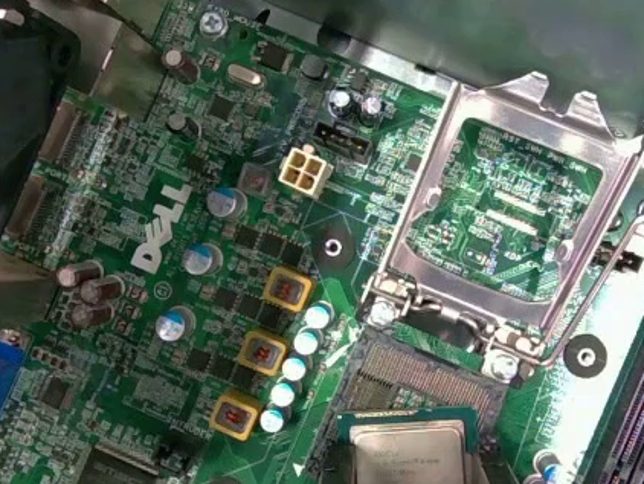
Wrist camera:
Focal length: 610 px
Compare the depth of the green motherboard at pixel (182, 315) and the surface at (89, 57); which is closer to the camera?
surface at (89, 57)
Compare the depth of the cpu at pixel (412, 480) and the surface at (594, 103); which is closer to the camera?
surface at (594, 103)
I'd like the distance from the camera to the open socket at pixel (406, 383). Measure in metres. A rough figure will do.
0.16
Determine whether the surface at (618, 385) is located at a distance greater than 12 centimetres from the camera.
yes
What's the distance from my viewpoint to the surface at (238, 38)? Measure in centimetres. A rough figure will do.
17
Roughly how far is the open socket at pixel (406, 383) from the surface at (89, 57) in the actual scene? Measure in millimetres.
113
